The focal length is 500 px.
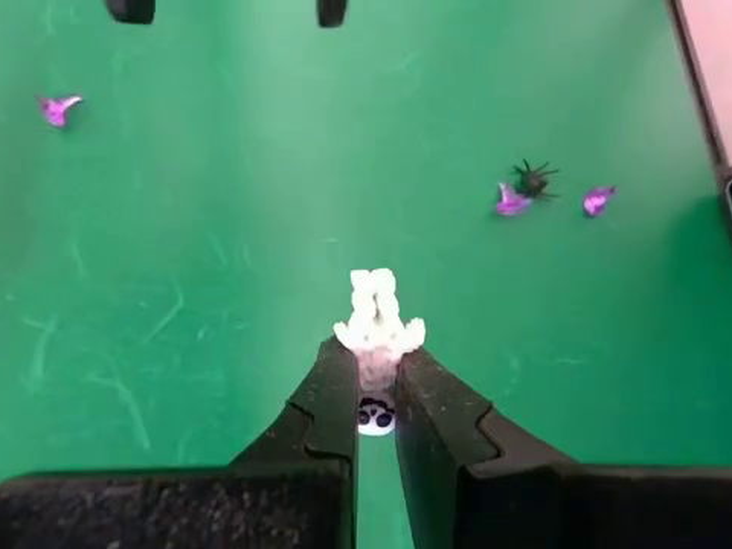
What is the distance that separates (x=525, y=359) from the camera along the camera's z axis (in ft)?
0.979

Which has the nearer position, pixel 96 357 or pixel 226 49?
pixel 96 357

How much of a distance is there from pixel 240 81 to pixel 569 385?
0.272m

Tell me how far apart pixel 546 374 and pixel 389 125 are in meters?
0.181

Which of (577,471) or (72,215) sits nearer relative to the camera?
(577,471)

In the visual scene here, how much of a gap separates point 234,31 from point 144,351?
0.208 meters

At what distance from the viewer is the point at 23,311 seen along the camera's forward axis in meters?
0.237

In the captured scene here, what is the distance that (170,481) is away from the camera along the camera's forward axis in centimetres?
3.4

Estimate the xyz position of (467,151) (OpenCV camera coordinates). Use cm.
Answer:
(6.6, -8.0, 32.8)

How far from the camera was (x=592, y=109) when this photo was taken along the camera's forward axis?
363 mm

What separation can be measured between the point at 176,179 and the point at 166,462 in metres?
0.153

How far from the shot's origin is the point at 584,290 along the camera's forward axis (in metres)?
0.321

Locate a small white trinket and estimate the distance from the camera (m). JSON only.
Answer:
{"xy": [375, 310], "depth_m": 0.102}

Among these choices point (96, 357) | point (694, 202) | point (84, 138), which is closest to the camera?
point (96, 357)

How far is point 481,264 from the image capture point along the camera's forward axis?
12.14 inches

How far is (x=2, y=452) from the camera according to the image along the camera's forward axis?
0.218m

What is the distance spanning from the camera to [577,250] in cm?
32.8

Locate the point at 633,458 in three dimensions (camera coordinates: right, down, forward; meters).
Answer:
(0.157, 0.108, 0.298)
